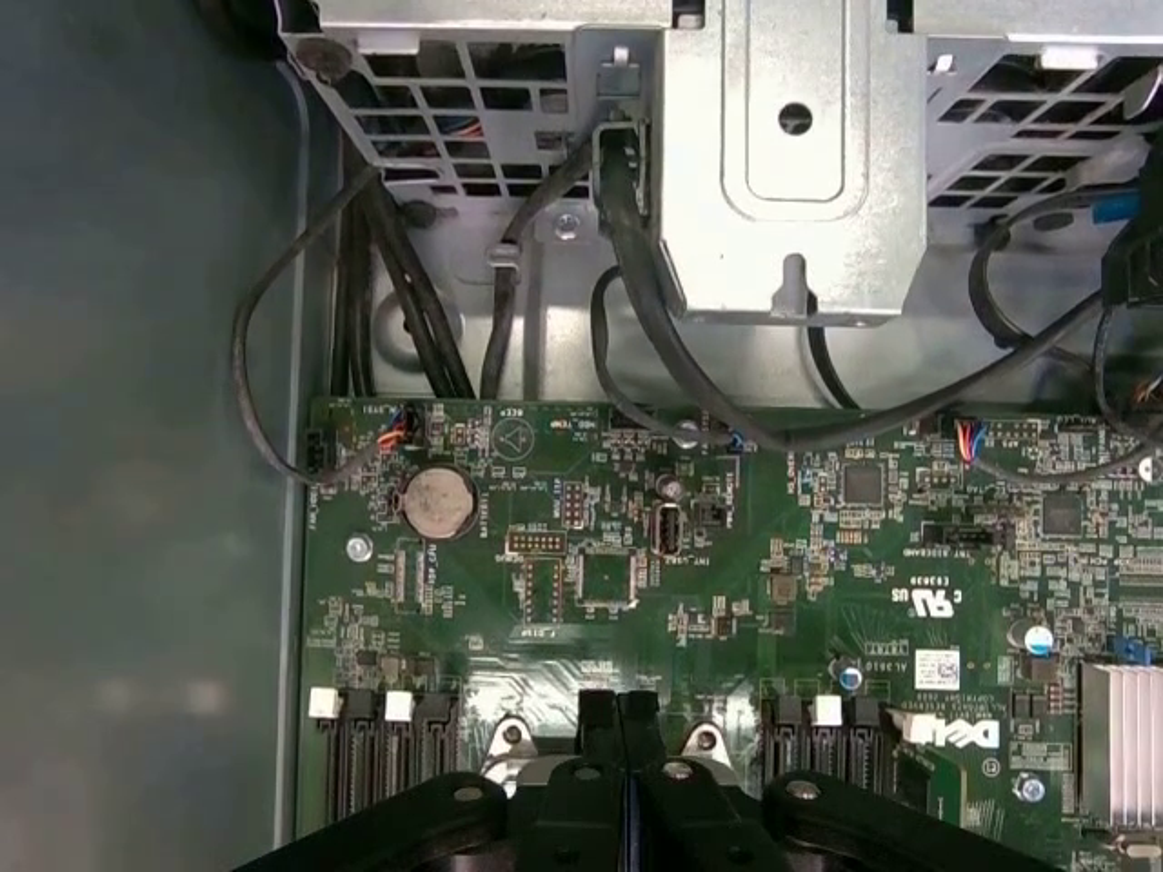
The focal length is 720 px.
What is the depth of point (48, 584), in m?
0.109
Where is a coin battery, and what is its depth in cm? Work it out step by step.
Location: (438, 500)
Edges: (404, 508), (474, 499)
Apparent size = sqrt((474 - 404)^2 + (508 - 499)^2) = 71 px
Real size: about 2.0 cm
Distance = focal length * real size / apparent size = 720 * 2.0 / 71 = 20.3 cm
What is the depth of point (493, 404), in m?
0.212
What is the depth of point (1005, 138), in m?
0.172
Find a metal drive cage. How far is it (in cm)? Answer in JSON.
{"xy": [791, 164], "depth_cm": 13.0}
